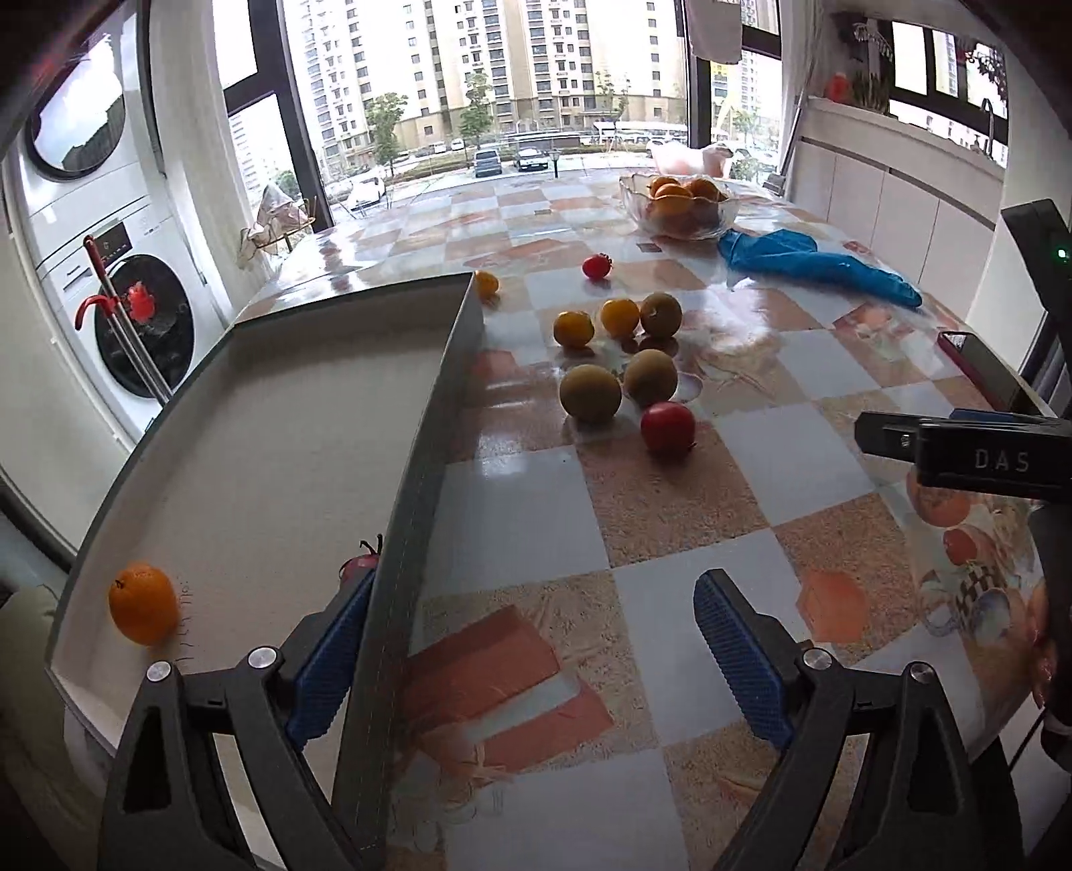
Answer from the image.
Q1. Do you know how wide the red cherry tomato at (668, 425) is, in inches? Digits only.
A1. 0.9

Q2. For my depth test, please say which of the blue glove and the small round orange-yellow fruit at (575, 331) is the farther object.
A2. blue glove

